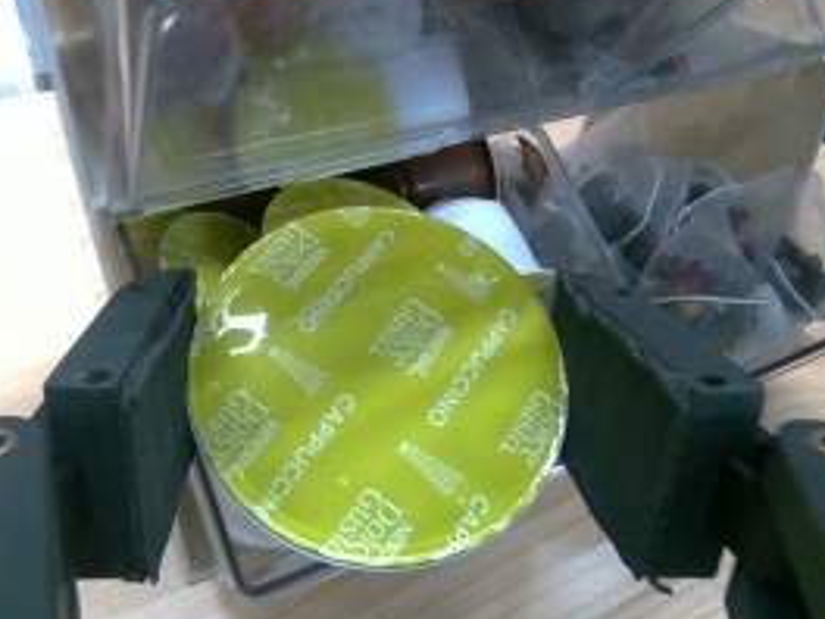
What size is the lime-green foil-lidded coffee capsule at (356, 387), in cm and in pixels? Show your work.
Physical span ≈ 4.8 cm
Edge pixels: (189, 387), (564, 387)
Span in the image = 564 - 189 = 375 px
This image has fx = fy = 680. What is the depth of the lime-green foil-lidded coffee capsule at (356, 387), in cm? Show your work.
Distance from the camera = focal length · physical span / span in the image = 680 · 4.8 / 375 = 8.7 cm
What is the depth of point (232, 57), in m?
0.119
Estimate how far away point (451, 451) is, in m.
0.081
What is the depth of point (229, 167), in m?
0.148
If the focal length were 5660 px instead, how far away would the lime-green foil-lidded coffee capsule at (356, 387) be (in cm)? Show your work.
Distance from the camera = focal length · physical span / span in the image = 5660 · 4.8 / 375 = 72.4 cm
